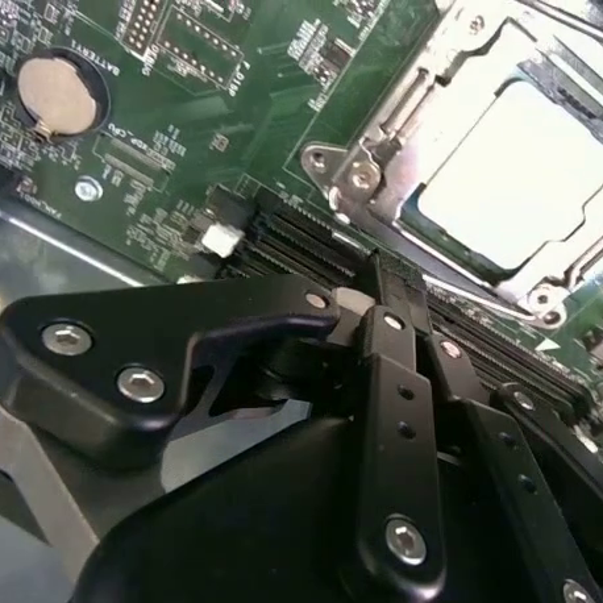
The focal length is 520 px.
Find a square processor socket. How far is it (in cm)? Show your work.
Location: (512, 191)
Edges: (468, 247), (573, 119)
Span in pixels = √((573 - 468)² + (247 - 119)²) = 166 px
Actual span ≈ 4.4 cm
Distance from the camera = focal length · actual span / span in pixels = 520 · 4.4 / 166 = 13.8 cm
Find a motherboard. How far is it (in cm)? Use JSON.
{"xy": [579, 203], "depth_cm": 14.8}
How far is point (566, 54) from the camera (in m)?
0.130
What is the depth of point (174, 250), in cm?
17.0
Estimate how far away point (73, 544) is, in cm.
6.5
